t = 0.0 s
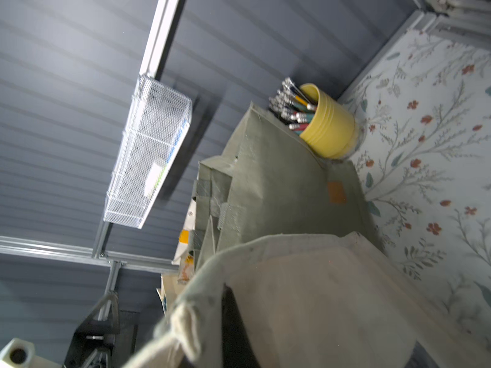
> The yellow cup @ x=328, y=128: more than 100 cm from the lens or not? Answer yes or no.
no
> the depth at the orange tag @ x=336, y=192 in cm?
40.0
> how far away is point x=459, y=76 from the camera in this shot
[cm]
37.8
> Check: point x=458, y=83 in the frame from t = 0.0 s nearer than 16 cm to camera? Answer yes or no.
no
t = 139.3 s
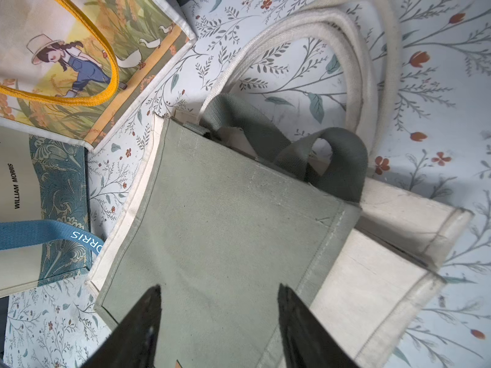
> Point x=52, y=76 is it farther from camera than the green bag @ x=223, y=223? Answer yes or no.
yes
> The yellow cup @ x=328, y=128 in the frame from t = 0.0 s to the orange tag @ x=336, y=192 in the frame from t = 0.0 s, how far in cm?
12.0
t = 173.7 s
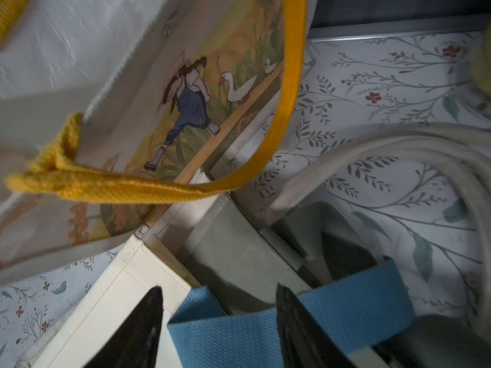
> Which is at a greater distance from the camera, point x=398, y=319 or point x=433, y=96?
point x=433, y=96
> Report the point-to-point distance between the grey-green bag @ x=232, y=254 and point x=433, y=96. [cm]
27.5
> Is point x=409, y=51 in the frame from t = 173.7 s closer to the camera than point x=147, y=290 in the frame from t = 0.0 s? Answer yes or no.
yes
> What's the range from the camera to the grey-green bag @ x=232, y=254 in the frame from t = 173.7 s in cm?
18.8
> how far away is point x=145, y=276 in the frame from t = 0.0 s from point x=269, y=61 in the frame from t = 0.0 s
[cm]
100.1
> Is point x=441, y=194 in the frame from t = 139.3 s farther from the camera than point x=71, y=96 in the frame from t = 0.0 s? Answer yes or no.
no
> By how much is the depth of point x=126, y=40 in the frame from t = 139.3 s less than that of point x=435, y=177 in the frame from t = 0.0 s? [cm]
7.4
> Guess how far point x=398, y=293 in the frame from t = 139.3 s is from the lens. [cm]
18.7
